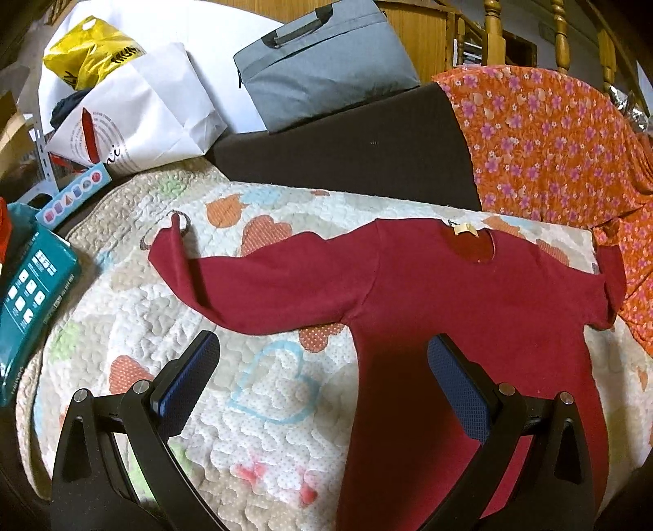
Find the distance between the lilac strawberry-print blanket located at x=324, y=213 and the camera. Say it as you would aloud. Not visible
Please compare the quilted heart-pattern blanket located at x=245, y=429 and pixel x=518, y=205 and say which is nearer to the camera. The quilted heart-pattern blanket located at x=245, y=429
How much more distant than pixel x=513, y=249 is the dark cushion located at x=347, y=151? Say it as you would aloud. Fourteen centimetres
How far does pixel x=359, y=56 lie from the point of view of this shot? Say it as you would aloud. Thirty-seven centimetres
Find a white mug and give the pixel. No white mug visible
